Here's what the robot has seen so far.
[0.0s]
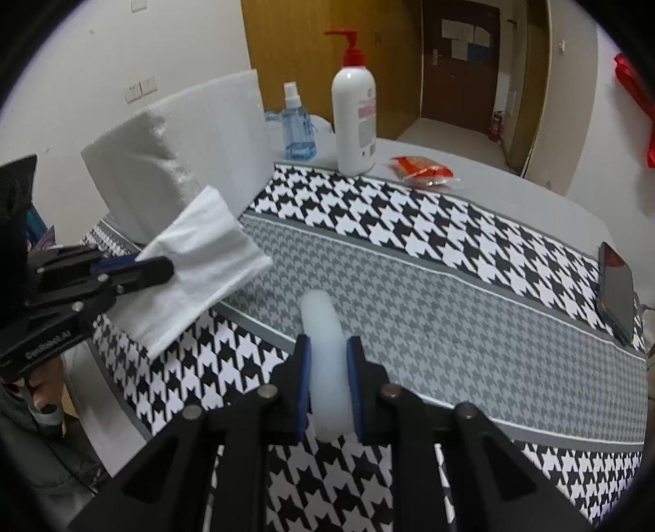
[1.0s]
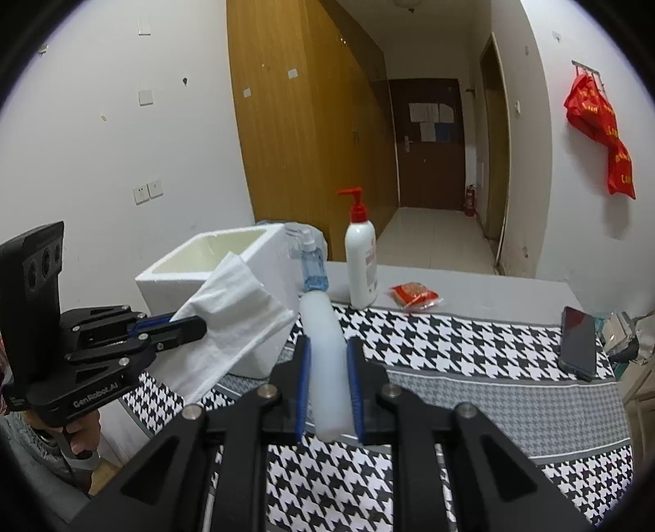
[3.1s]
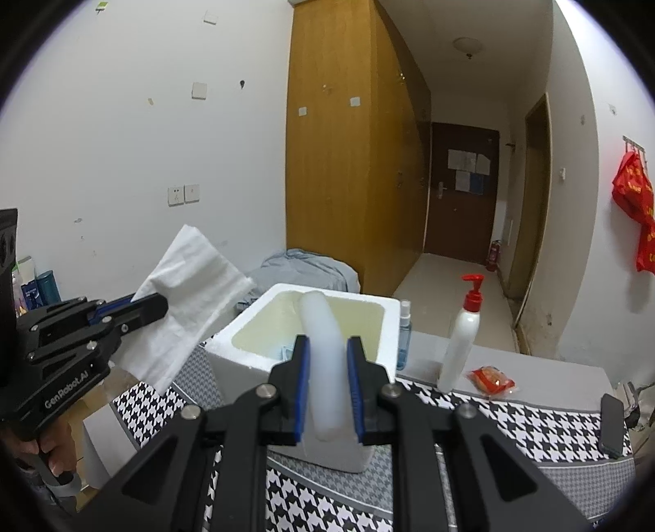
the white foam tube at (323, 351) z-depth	116 millimetres
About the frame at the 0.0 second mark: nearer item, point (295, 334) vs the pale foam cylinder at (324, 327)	The pale foam cylinder at (324, 327)
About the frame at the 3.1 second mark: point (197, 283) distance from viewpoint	158 millimetres
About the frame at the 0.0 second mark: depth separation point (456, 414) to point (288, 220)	198 millimetres
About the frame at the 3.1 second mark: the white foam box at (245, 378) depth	207 millimetres
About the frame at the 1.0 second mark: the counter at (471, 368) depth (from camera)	278 millimetres
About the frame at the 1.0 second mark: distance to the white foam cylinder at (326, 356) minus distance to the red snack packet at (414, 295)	-289 millimetres
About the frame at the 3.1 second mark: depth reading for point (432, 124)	2968 millimetres
